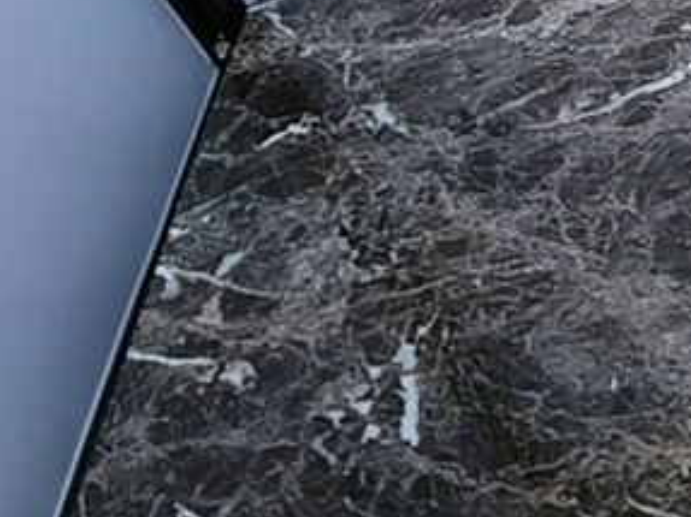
Does the camera see the marble table @ [576, 282] from a shorter distance than the spot at pixel [148, 229]?
yes
I'm trying to figure out if the spot at pixel [87, 479] or the spot at pixel [66, 155] is closer to the camera. Which?
the spot at pixel [87, 479]
Quick one: depth of the spot at pixel [10, 325]?
35.0 centimetres
camera to the spot at pixel [145, 58] distance pls
45.7 centimetres
The spot at pixel [143, 510] closer than the spot at pixel [30, 443]?
yes
